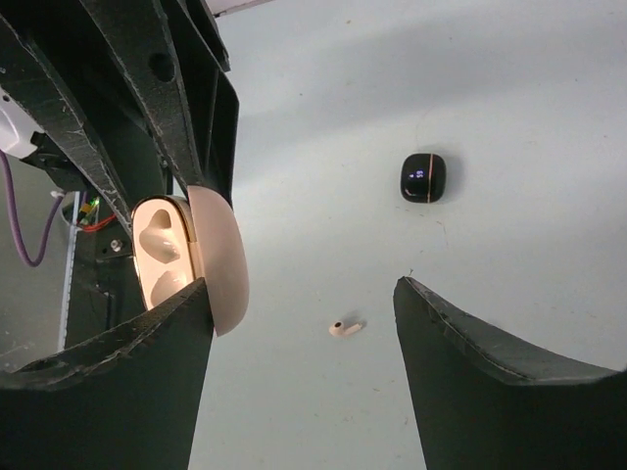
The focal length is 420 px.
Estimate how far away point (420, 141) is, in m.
0.46
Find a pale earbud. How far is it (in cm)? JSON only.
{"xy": [345, 328], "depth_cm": 42.3}
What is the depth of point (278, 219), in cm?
47.9
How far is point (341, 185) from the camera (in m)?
0.47
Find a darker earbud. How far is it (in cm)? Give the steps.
Pixel: (424, 176)
Endpoints: (423, 153), (423, 203)
Apparent span = 203 − 153 = 50 px
Real span ≈ 5.1 cm
Depth = focal length × real span ÷ apparent span = 420 × 5.1 ÷ 50 = 42.8 cm
